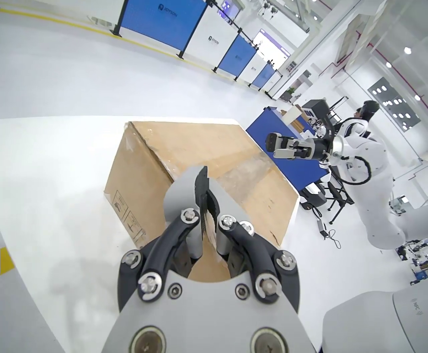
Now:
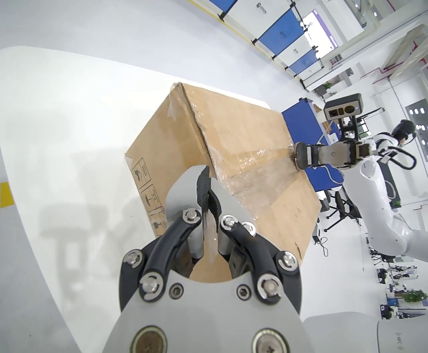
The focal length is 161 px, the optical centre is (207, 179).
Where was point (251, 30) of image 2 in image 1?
[210, 61]
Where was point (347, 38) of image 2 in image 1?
[296, 46]
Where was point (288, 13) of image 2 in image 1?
[237, 38]
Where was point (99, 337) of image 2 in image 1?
out of view
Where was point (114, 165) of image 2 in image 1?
[96, 204]
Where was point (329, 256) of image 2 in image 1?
[342, 248]
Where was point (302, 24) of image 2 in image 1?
[253, 44]
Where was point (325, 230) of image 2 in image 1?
[330, 223]
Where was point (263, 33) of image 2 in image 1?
[221, 60]
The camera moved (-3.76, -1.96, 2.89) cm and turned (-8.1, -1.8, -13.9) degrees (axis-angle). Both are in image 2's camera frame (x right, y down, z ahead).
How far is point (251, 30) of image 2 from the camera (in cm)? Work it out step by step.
Same point in image 1: (210, 61)
Lens distortion: too large to triangulate
Depth ~ 348.1 cm
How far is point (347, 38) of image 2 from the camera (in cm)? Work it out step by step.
Same point in image 1: (296, 46)
Lens distortion: too large to triangulate
Depth ~ 433.6 cm
